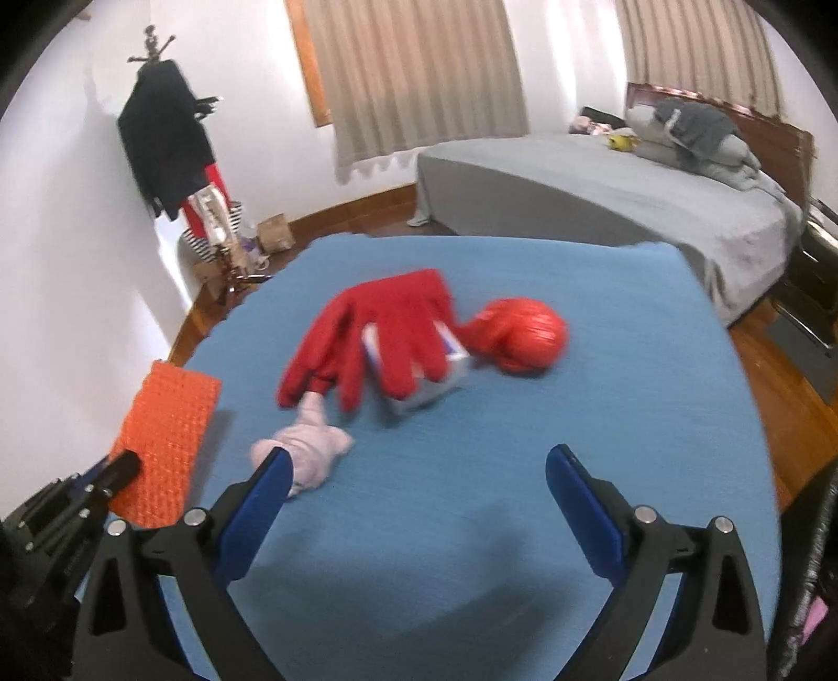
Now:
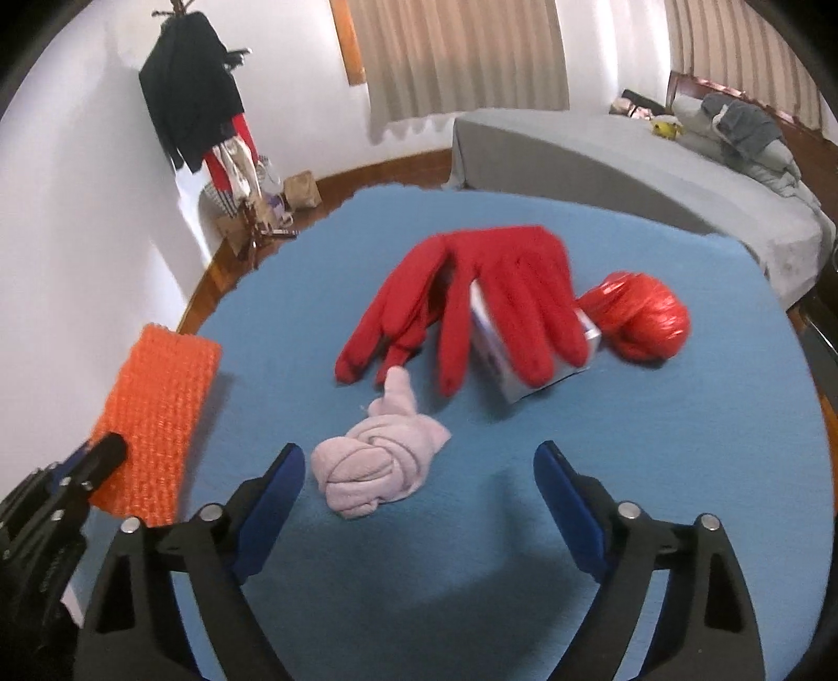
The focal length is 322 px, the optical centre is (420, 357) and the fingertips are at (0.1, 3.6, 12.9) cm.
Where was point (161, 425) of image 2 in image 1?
[169, 446]
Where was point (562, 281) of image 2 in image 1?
[436, 315]
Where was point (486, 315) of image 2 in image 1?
[374, 349]
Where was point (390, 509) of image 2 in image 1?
[308, 494]
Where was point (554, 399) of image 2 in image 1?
[437, 410]
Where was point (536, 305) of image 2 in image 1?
[408, 337]
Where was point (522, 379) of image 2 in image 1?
[393, 396]
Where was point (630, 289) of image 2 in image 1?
[504, 313]
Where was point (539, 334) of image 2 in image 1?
[407, 361]
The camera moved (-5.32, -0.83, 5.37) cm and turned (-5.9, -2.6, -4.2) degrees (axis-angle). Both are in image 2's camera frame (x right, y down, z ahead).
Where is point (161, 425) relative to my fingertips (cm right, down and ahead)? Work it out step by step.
Same point in image 1: (169, 446)
Lens distortion: too large to triangulate
Depth: about 13.5 cm
Right of the camera: about -14.7 cm
Down from the camera: about 3.9 cm
From the fingertips = (right, down, depth) - fingertips = (-14.7, 3.9, 13.5) - (0.1, 3.6, 12.9) = (-14.8, 0.3, 0.6) cm
Is that point where the fingertips would close? no
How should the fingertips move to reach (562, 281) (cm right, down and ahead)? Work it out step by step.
Same point in image 1: (436, 315)
Lens distortion: too large to triangulate
Depth: about 15.1 cm
Right of the camera: about 7.3 cm
Down from the camera: about -3.9 cm
From the fingertips = (right, down, depth) - fingertips = (7.3, -3.9, 15.1) - (0.1, 3.6, 12.9) = (7.2, -7.5, 2.2) cm
Is that point where the fingertips would close? no
